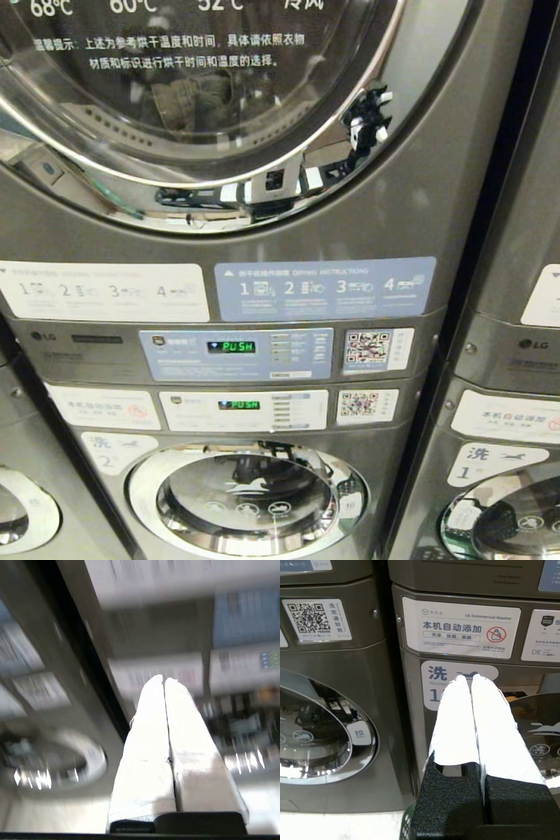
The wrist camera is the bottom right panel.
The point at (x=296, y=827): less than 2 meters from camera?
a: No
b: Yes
b
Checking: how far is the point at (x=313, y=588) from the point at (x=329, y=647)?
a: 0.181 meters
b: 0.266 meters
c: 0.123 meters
c
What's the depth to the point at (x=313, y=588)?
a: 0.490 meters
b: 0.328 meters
a
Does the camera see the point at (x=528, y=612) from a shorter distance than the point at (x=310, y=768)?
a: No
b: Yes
b
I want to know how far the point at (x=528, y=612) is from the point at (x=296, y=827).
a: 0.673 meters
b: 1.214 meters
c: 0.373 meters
b
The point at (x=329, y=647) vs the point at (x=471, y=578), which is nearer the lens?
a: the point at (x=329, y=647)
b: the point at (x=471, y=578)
b
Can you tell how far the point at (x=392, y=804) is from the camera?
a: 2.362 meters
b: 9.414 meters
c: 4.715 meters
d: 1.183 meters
d
